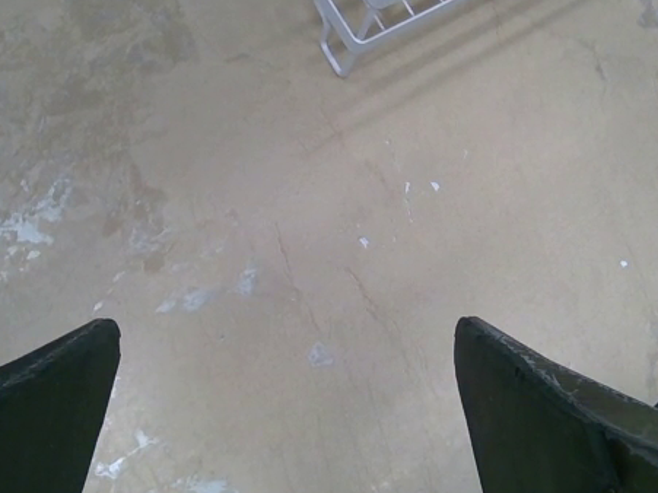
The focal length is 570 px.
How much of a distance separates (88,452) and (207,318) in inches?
9.77

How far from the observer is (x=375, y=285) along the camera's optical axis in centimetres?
40.3

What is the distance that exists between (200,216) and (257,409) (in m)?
0.134

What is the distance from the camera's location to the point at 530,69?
0.464m

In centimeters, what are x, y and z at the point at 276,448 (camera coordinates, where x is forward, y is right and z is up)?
(36.9, -3.4, -13.1)

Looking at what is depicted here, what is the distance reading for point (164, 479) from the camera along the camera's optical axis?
1.153ft

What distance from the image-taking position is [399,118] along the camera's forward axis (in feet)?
1.412

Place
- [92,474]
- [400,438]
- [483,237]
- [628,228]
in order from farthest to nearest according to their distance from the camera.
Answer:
[628,228], [483,237], [400,438], [92,474]

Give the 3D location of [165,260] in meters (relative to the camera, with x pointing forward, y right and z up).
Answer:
(0.375, -0.109, -0.009)

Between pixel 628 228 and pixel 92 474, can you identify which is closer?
pixel 92 474

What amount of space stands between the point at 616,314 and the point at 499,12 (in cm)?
26.0

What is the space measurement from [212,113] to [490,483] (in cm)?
33.6

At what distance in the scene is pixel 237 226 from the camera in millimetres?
389

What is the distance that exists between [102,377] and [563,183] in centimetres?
40.5

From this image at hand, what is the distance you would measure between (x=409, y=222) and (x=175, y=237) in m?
0.166

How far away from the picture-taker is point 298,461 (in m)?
0.371

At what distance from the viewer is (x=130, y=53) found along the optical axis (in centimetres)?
39.5

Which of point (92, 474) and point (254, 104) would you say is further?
point (254, 104)

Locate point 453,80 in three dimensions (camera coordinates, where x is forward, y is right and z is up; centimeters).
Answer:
(44.6, 9.8, 13.1)

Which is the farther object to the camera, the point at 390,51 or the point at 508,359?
the point at 390,51

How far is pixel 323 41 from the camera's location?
42.4 cm

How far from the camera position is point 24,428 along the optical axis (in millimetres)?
99

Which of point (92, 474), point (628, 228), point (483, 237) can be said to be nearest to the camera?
point (92, 474)
